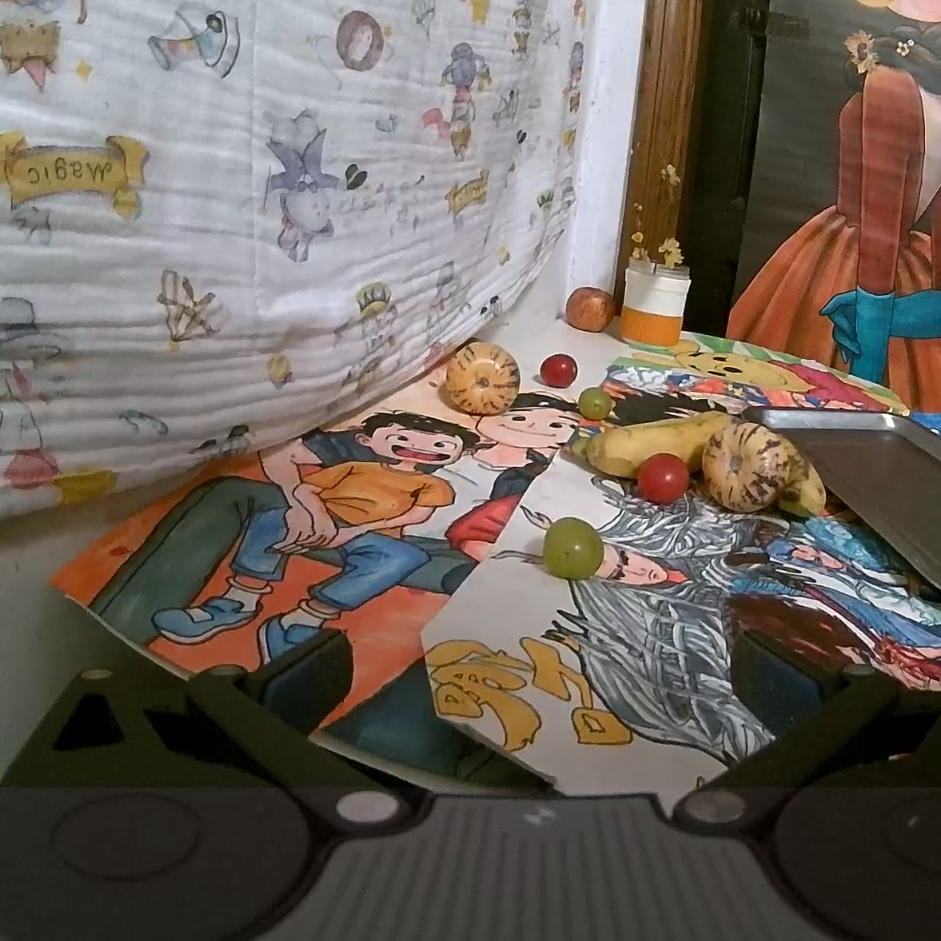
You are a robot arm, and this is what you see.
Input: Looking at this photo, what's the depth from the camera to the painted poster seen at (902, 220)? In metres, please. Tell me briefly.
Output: 0.792 m.
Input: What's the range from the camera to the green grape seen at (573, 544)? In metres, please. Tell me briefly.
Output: 0.244 m from the camera.
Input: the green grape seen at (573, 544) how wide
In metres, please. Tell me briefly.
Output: 0.025 m, roughly.
